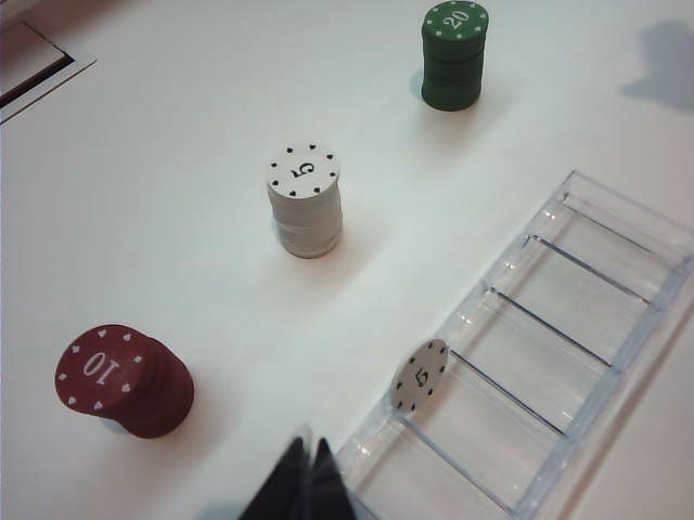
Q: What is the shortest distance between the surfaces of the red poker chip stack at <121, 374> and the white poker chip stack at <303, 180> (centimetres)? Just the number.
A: 8.2
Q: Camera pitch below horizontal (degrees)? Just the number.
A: 59
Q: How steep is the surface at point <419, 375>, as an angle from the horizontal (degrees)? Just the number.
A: 73
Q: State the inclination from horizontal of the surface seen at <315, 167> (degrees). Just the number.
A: 0
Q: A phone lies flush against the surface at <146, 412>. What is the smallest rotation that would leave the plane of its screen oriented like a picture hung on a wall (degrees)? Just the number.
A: 1
